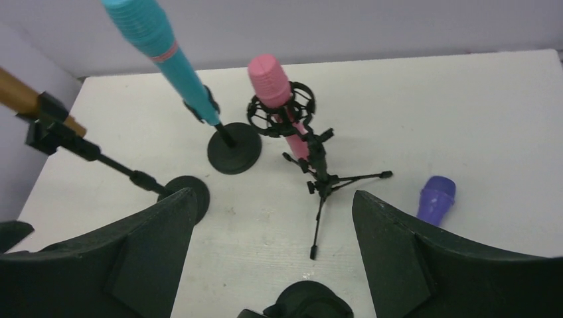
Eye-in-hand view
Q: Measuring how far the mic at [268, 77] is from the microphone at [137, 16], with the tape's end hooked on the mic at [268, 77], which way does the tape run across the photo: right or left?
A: Left.
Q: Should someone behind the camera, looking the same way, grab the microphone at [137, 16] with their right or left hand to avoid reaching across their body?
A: Left.
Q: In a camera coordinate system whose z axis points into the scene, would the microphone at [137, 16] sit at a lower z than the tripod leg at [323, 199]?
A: Yes.
